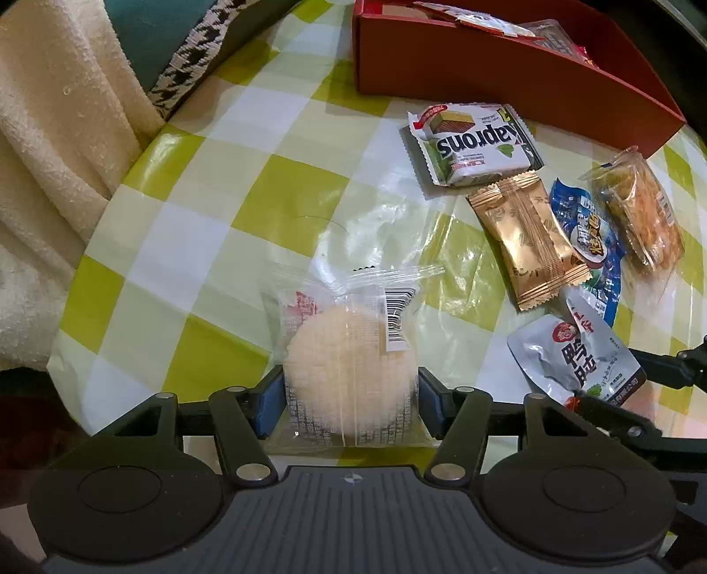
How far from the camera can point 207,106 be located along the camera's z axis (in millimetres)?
203

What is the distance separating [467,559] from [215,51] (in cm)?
25.3

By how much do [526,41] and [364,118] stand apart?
12.5 centimetres

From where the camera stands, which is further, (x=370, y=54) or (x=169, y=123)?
(x=169, y=123)

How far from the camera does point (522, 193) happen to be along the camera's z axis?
0.18 meters

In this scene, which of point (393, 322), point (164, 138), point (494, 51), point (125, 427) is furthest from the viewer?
point (164, 138)

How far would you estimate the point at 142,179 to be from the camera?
0.19 m

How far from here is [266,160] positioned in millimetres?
194

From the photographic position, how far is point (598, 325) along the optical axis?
5.90 inches

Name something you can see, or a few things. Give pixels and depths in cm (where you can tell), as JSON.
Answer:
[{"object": "wrapped rice cracker", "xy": [348, 375], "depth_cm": 12.4}, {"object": "checked tablecloth", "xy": [283, 189], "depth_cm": 19.0}, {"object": "cream blanket", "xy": [48, 146]}]

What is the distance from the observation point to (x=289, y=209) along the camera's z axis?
0.614 ft

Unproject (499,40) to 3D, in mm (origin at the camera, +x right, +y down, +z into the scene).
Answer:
(88, -157, 140)

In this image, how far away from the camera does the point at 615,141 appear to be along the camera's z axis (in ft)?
0.63

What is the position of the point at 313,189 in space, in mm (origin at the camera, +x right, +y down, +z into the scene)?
(-24, -66, 190)

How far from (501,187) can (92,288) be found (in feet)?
0.91

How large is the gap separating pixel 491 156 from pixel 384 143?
0.227 feet

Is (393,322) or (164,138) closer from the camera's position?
(393,322)

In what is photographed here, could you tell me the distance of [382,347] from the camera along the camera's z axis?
0.408 ft
